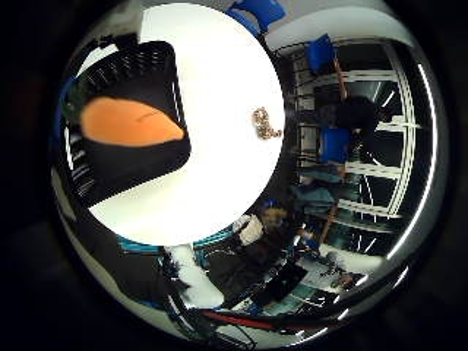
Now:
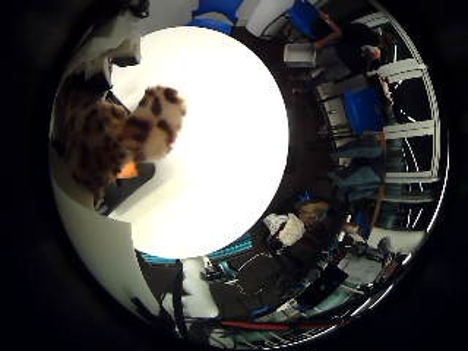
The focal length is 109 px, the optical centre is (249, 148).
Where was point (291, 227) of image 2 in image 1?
[252, 227]
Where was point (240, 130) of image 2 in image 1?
[254, 136]
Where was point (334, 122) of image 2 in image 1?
[304, 145]
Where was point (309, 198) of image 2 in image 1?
[272, 203]
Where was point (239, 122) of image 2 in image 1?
[255, 129]
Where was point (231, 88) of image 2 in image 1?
[257, 100]
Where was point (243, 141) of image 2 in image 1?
[253, 144]
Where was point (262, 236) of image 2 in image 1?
hidden
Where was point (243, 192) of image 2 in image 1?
[243, 184]
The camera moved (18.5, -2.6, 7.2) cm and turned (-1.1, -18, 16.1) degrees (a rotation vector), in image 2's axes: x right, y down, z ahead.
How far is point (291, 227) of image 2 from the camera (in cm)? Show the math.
In image 1: (252, 227)
Lens distortion: too large to triangulate
Estimated depth ≈ 97.4 cm
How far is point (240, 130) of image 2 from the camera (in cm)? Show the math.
In image 1: (254, 136)
Lens distortion: small
Without the rotation = (254, 136) rotated by (1.1, 18, -16.1) degrees = (285, 127)
Disparity in x = 285 - 240 = 45 px
Pixels from centre = 285 - 249 = 36 px
Depth = (focal length * move right - pixels from centre * move ahead) / disparity = (109 * 18.5 - 36 * 7.2) / 45 = (2016.5 - 259.2) / 45 = 1757.3 / 45 = 39.1 cm
